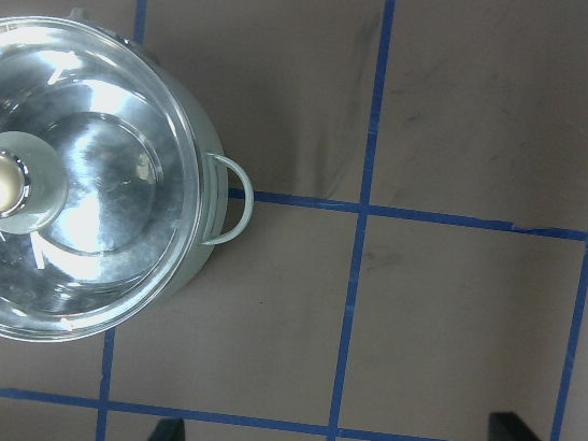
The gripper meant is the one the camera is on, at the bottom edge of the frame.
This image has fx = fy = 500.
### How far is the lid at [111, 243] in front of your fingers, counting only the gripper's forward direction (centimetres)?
~27.8 centimetres

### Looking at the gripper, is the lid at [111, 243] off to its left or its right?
left

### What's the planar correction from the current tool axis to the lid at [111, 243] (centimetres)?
17.4 centimetres to the left, 3.2 centimetres up

